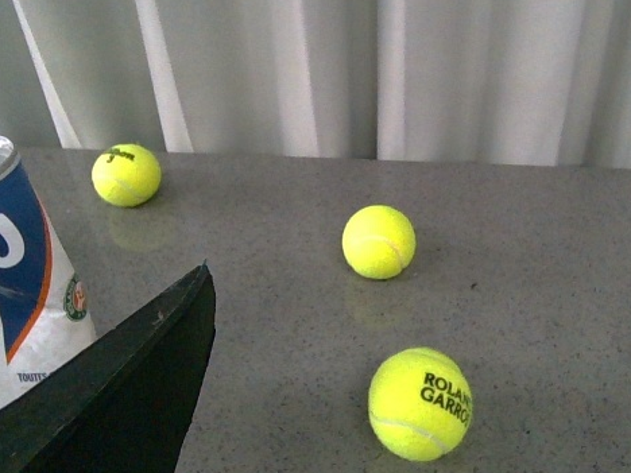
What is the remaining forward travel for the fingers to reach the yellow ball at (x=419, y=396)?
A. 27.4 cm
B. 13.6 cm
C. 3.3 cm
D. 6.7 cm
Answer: B
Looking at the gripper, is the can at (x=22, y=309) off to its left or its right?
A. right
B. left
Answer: B
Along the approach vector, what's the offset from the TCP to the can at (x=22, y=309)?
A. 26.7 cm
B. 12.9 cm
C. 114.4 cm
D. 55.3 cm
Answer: B
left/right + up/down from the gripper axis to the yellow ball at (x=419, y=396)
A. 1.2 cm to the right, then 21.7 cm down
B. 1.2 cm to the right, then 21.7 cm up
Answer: A
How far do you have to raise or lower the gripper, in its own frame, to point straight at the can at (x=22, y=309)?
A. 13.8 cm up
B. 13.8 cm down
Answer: B
